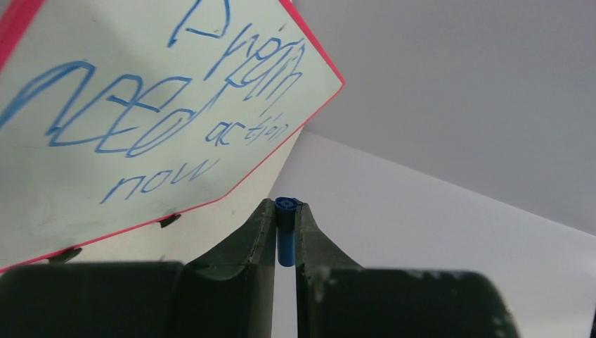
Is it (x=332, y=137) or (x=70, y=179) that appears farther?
(x=332, y=137)

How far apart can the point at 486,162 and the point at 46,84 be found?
2.844 ft

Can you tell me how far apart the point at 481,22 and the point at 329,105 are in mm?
437

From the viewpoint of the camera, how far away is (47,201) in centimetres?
20.4

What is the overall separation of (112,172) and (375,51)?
0.557m

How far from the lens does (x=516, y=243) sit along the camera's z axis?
85.6cm

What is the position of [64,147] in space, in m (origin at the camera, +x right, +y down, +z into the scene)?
(-0.132, -0.014, 0.172)

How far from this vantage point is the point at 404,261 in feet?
2.822

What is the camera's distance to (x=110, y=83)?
0.156 m

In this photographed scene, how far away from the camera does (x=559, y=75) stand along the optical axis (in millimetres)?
492

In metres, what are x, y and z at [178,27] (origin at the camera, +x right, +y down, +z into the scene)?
(-0.061, -0.075, 0.157)

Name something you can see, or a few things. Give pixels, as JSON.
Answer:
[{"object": "small blue cap", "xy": [284, 236]}]

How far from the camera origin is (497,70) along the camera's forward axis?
535 mm

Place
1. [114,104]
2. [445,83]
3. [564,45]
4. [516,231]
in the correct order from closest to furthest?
[114,104]
[564,45]
[445,83]
[516,231]

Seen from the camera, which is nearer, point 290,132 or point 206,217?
point 290,132

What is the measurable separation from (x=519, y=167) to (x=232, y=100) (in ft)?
2.471

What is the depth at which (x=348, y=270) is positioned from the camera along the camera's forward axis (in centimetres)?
3.4

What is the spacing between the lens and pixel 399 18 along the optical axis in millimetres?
537
